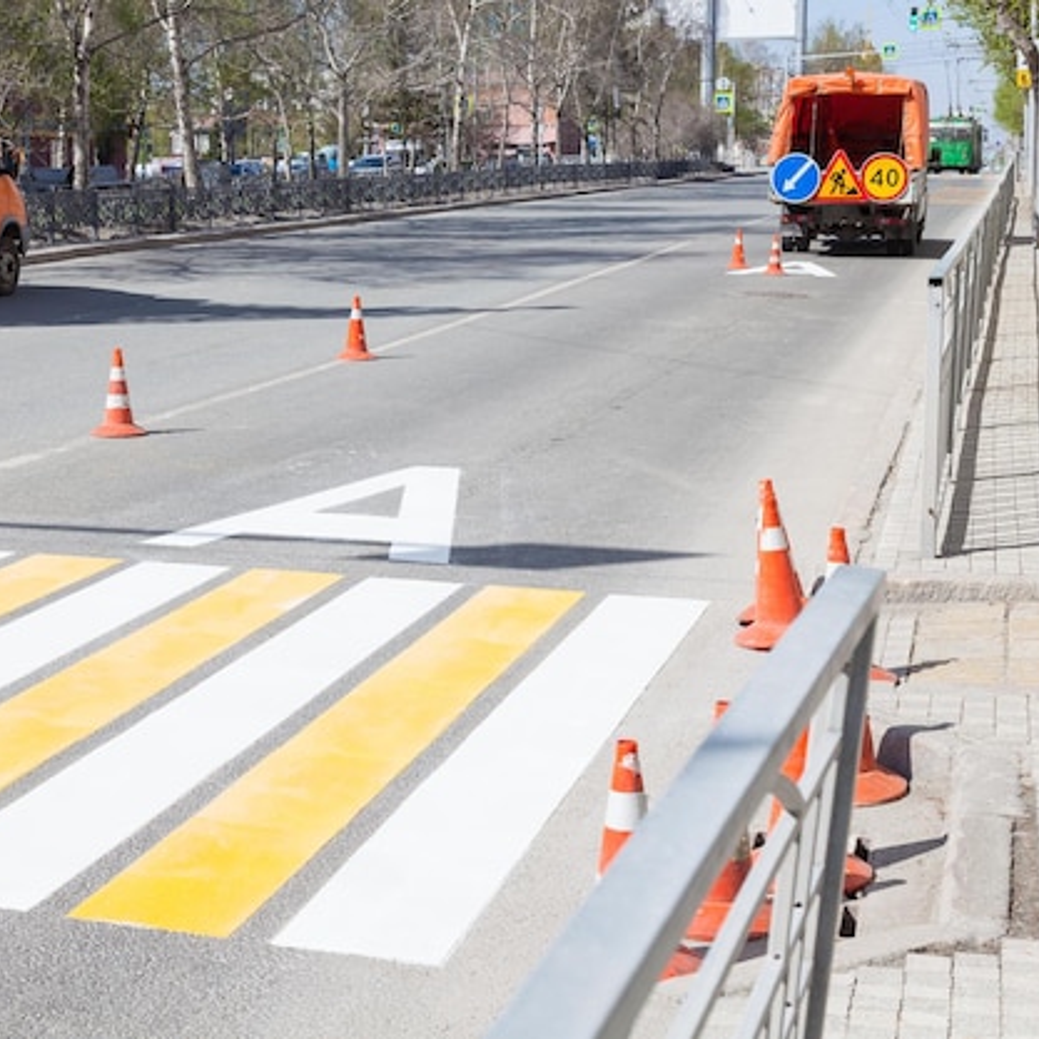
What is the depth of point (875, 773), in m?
6.65
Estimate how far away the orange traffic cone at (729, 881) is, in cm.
484.8
